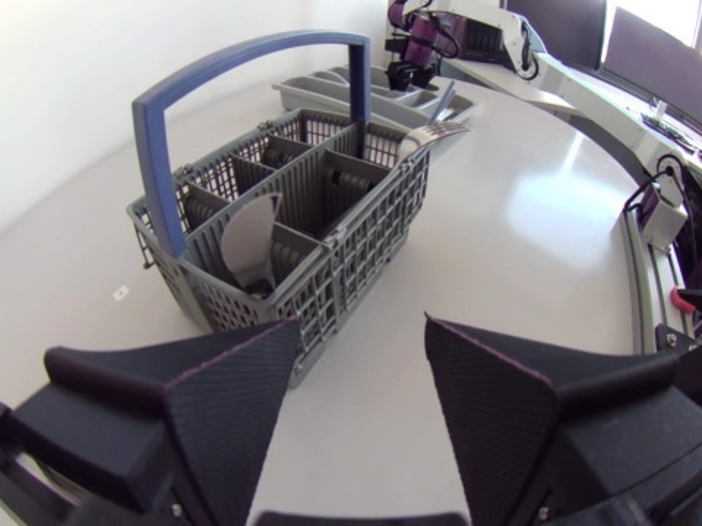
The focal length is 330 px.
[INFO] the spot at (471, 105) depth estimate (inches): 24.6
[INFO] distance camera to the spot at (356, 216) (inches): 7.9
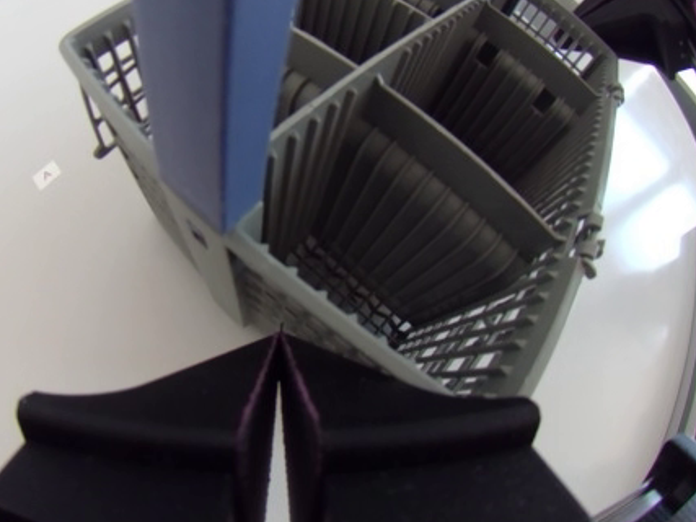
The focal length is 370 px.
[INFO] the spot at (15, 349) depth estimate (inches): 5.2
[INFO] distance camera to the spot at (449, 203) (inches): 4.5
